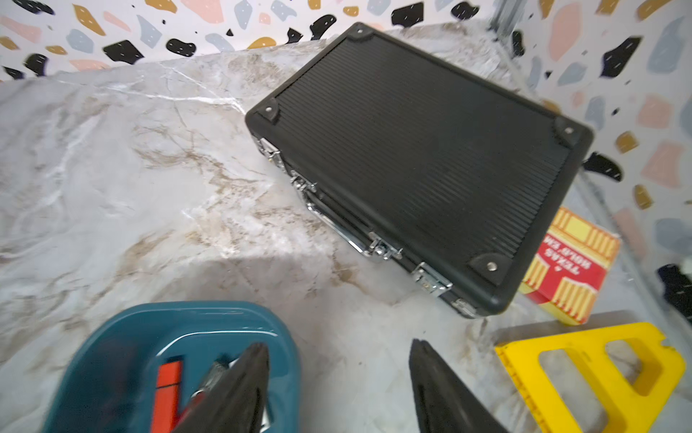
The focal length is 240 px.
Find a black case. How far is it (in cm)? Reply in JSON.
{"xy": [431, 150], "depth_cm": 22.8}
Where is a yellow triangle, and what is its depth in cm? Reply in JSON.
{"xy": [599, 367], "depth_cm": 19.1}
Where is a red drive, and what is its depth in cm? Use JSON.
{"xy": [168, 390], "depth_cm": 20.5}
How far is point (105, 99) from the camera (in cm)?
37.7
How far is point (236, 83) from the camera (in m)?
0.375
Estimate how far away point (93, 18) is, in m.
0.375
